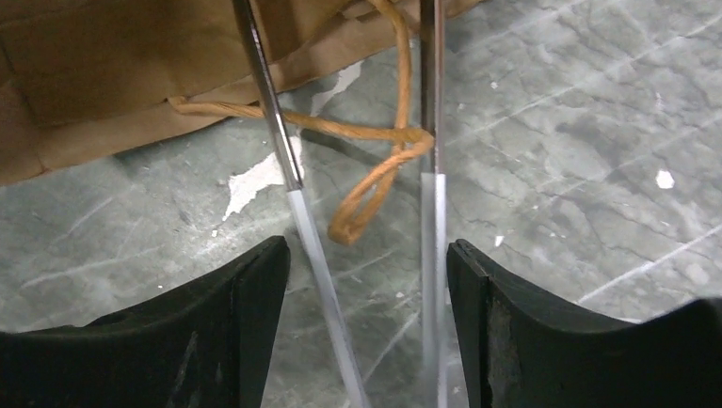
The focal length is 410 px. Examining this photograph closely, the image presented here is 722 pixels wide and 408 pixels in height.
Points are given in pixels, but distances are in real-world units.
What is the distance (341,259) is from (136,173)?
0.272ft

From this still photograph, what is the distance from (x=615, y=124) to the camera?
14.9cm

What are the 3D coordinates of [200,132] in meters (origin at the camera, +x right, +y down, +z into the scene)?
(-0.059, -0.027, 0.154)

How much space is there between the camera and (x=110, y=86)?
0.492 feet

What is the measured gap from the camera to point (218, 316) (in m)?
0.083

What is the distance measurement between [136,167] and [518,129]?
143 millimetres

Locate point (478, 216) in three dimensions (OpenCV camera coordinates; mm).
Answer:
(45, 5, 153)

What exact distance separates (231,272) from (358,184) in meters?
0.057

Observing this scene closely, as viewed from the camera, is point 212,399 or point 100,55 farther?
point 100,55

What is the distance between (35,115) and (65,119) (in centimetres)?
1.0

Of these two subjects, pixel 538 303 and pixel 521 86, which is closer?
pixel 538 303

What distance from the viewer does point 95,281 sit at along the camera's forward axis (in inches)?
6.26

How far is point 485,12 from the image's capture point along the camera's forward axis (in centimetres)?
14.7

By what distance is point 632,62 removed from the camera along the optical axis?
147mm

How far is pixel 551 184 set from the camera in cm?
15.1

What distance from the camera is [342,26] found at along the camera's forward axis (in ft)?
0.485

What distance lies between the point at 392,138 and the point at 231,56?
6.5 centimetres

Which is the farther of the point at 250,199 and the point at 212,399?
the point at 250,199

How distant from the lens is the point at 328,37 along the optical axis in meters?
0.148

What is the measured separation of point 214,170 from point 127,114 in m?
0.036

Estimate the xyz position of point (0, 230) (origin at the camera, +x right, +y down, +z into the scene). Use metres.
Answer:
(-0.135, 0.010, 0.159)
